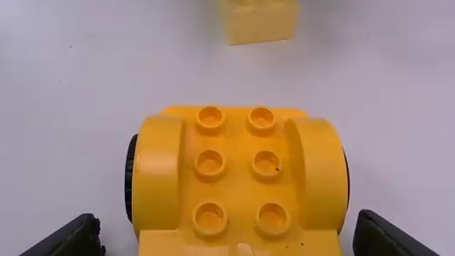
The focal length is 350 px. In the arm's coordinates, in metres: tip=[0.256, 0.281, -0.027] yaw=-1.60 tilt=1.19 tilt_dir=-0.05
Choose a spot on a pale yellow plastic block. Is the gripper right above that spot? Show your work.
Pale yellow plastic block: pixel (255, 20)
Going straight down, the gripper lands at: (227, 231)
Offset right in the picture ≈ 0.013 m
Offset up in the picture ≈ 0.100 m
Picture right, in the arm's axes = (cos(yaw), sin(yaw)) = (cos(-1.60), sin(-1.60)) = (-0.029, -1.000)
Picture up, in the arm's axes = (-sin(yaw), cos(yaw)) = (1.000, -0.029)
Move = offset right * picture right + offset up * picture up = 0.013 * (-0.029, -1.000) + 0.100 * (1.000, -0.029) = (0.100, -0.016) m
Goal = tip + move = (0.256, 0.281) + (0.100, -0.016) = (0.356, 0.265) m
Distance to move = sqrt(0.100^2 + (-0.016)^2) = 0.101 m
Lined up (within 0.02 m)? 0.101 >= 0.02, so no
